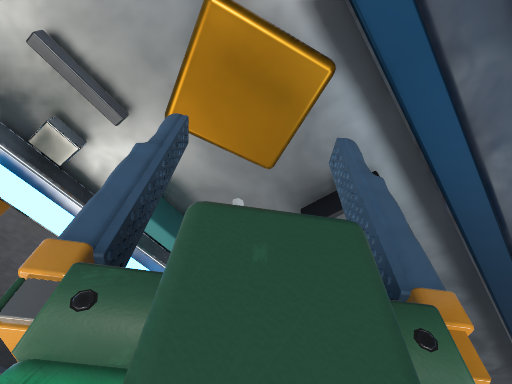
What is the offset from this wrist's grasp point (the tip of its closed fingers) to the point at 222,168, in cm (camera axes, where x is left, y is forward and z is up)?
(3.8, 14.1, -0.5)

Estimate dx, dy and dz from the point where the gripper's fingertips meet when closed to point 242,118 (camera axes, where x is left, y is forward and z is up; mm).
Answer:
(12, 40, 22)

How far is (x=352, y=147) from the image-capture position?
6.01 inches

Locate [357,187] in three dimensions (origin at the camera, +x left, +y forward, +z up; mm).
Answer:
(-42, 124, 2)

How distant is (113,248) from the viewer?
0.276 feet

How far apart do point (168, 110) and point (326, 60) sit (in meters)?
0.11

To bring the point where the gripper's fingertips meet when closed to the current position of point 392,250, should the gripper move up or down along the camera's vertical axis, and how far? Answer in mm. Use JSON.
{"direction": "down", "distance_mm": 48}

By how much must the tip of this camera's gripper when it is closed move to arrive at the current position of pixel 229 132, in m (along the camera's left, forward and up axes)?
(0.022, 0.046, 0.014)

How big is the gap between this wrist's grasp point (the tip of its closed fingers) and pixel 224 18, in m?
0.07

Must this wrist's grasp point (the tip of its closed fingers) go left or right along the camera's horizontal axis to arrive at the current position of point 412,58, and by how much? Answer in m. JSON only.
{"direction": "right", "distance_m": 0.092}

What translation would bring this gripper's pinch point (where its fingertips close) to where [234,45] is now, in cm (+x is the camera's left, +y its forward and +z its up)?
(1.6, 1.3, 5.9)

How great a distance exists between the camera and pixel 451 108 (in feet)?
0.65

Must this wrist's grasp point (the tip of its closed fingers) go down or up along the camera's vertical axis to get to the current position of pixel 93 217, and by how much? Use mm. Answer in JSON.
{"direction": "down", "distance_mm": 37}

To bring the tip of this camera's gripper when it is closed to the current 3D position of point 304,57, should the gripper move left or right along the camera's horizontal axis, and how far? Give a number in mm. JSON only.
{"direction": "right", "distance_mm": 27}

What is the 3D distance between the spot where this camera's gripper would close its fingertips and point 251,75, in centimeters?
5.1

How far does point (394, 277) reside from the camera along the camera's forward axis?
0.09 meters

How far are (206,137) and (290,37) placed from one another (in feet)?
0.28

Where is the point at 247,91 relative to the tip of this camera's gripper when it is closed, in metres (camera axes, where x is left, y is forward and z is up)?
(0.009, 0.029, 0.037)

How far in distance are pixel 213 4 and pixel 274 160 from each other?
107 mm

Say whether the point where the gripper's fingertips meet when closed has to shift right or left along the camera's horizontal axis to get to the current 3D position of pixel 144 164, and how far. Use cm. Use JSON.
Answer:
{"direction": "left", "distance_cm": 4.6}
